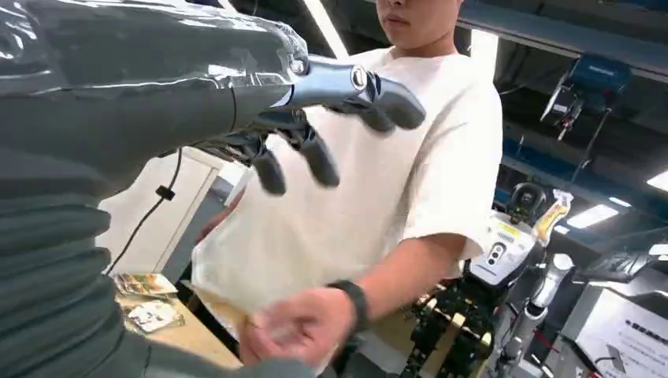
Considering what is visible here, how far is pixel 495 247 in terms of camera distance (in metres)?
1.792

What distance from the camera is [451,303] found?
1.930 m

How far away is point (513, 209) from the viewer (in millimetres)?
1902

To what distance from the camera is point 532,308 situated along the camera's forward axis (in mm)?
1688

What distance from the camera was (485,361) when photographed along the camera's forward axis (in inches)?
78.15
